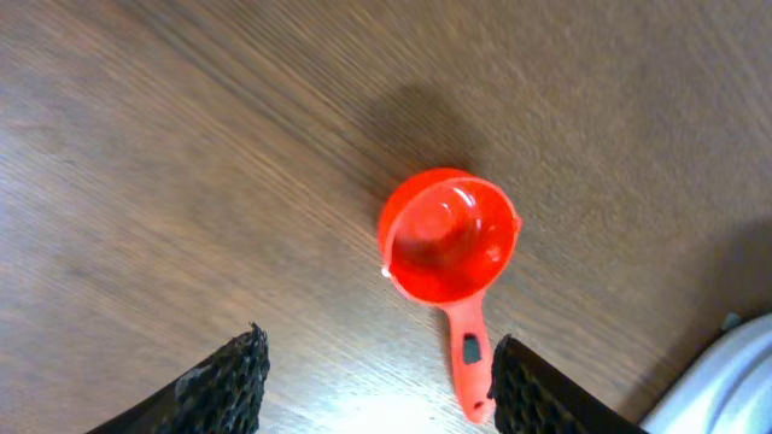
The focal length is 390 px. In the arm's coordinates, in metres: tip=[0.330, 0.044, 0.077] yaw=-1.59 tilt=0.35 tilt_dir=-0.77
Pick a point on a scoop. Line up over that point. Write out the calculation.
Scoop: pixel (449, 224)
Where the gripper would land: (337, 251)
Offset right in the image ≈ 0.051 m
Offset up in the image ≈ 0.013 m
Image right, in the arm's axes = (cos(yaw), sin(yaw)) = (cos(-1.59), sin(-1.59)) = (-0.019, -1.000)
Image up, in the arm's axes = (-sin(yaw), cos(yaw)) = (1.000, -0.019)
Move = offset right × image right + offset up × image up = 0.051 × (-0.019, -1.000) + 0.013 × (1.000, -0.019) = (0.012, -0.051) m
Goal = tip + move = (0.330, 0.044) + (0.012, -0.051) = (0.342, -0.007) m
Distance to move = √(0.012² + (-0.051)²) = 0.052 m
Lined up already (within 0.02 m)? 0.052 ≥ 0.02, so no
